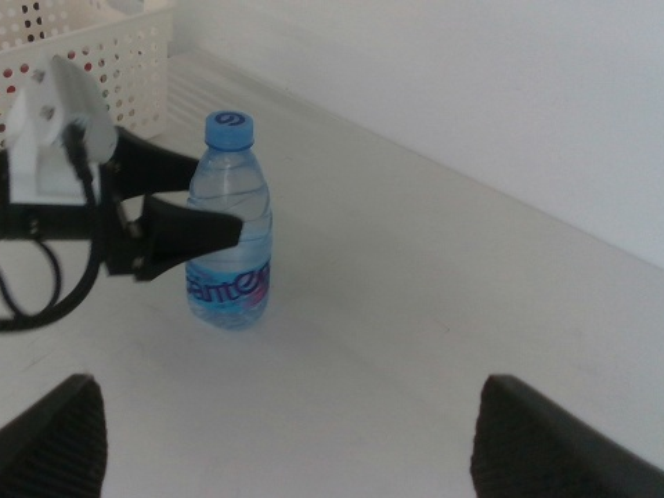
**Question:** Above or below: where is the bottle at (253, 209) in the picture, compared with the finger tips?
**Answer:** The bottle at (253, 209) appears above the finger tips in the picture.

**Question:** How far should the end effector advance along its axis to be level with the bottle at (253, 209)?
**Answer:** Looks like 297 millimetres.

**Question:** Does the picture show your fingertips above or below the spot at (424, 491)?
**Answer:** In the picture, the fingertips are above the spot at (424, 491).

